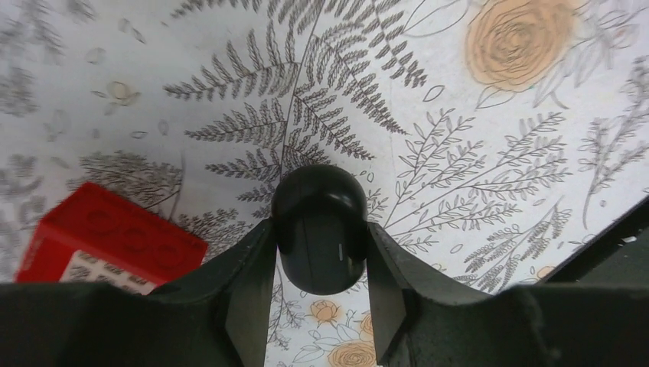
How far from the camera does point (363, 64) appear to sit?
5.11 inches

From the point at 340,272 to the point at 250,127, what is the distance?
0.073m

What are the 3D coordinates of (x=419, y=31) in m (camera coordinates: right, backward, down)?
(0.035, -0.124, -0.059)

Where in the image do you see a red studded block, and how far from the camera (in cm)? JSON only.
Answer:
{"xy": [107, 237], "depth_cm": 14.0}

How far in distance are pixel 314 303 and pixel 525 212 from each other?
0.425ft

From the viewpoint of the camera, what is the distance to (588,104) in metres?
0.139

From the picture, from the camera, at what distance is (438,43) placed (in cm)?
12.6

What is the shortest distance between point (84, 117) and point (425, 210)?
0.530 ft

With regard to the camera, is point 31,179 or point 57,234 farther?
point 31,179

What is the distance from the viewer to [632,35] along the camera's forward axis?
126 mm

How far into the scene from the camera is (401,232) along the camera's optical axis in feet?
0.572

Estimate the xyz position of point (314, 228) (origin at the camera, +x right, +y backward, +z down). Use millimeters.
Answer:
(-4, -125, 16)

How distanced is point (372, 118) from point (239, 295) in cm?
9.3

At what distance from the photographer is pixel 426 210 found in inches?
6.58

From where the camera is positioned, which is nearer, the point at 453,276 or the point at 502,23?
the point at 502,23

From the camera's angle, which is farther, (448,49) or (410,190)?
(410,190)

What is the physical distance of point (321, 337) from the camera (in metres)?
0.220

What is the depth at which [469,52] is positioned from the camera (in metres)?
0.128
